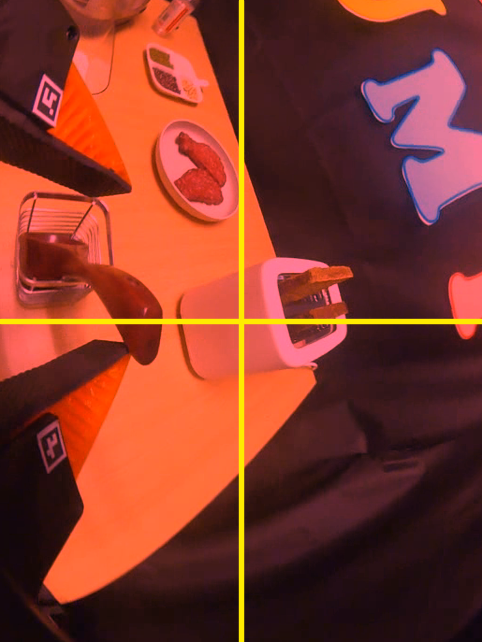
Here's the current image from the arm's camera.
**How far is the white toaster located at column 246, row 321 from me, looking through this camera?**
Roughly 0.287 m from the viewpoint.

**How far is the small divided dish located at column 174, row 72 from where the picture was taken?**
I'd say 0.435 m.

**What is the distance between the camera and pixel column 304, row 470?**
0.763 m or so.

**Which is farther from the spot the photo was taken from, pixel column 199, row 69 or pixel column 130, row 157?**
Pixel column 199, row 69, I'd say.

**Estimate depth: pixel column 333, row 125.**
That's 0.528 m.

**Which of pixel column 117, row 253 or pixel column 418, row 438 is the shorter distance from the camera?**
Pixel column 117, row 253 is closest.

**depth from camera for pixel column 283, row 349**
The depth is 0.278 m.

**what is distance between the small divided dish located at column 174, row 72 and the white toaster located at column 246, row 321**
It comes to 0.535 m.

